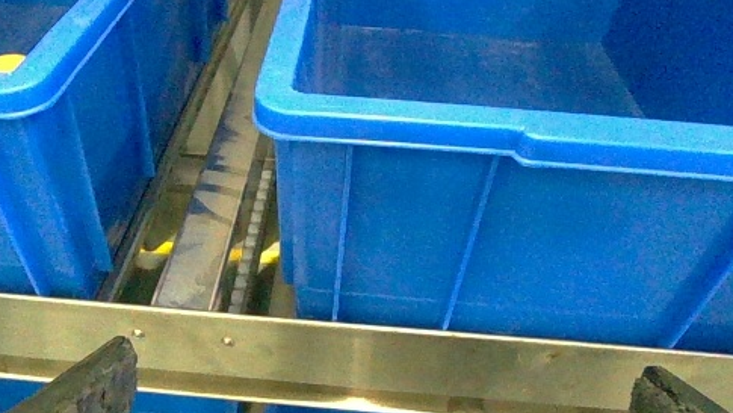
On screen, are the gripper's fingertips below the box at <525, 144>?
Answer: Yes.
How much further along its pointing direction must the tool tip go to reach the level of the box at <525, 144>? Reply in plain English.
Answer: 16.0 cm ahead.
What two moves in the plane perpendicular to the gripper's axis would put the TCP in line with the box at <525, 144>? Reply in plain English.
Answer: The gripper should go 7.4 cm to the right and 2.4 cm down.
